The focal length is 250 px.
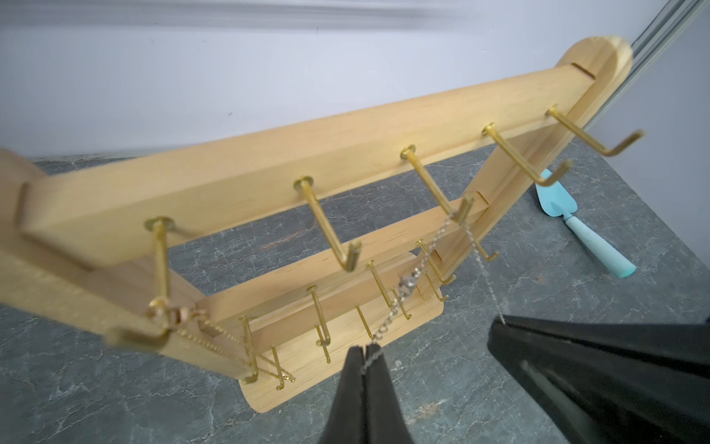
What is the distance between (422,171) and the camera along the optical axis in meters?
0.095

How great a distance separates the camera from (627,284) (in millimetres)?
380

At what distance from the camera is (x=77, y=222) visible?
63mm

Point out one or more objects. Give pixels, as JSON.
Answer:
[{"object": "gold hook", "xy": [460, 213]}, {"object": "silver necklace", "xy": [406, 283]}]

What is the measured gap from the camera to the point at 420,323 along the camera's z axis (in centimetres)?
30.8

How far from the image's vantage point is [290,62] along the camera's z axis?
0.393m

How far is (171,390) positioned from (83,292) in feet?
0.885

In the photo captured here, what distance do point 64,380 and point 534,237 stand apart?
0.620 m

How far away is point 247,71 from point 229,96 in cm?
5.2

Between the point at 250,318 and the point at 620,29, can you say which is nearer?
the point at 250,318

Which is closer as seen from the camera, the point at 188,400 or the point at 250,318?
the point at 250,318

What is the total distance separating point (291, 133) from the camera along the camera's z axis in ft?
0.270

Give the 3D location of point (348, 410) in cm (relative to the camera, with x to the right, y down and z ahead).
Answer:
(-0.2, 4.7, 6.5)

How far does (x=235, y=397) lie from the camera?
261 mm

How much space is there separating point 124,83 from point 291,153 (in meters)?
0.467

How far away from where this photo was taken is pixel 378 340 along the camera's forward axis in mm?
297

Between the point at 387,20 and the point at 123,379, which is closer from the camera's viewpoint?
the point at 123,379

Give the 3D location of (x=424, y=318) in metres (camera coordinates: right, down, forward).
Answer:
(0.083, 0.116, 0.311)
